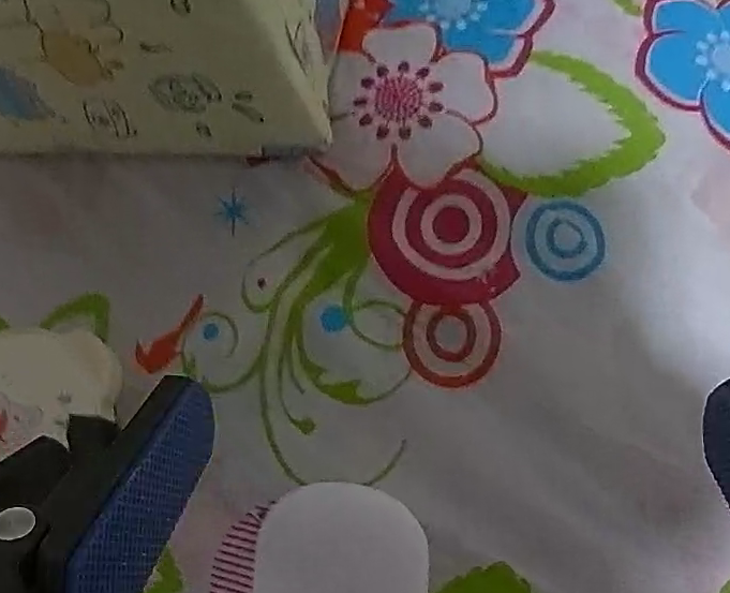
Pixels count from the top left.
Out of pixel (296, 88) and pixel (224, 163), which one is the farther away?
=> Pixel (224, 163).
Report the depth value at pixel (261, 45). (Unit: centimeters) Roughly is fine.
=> Around 17 centimetres.
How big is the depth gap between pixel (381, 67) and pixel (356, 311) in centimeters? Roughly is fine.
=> Around 3 centimetres.
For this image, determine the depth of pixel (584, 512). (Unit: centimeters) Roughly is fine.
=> Around 17 centimetres.
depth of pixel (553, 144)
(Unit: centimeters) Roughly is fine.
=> Around 21 centimetres.
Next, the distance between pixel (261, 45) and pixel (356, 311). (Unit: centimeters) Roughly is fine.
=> Around 9 centimetres.
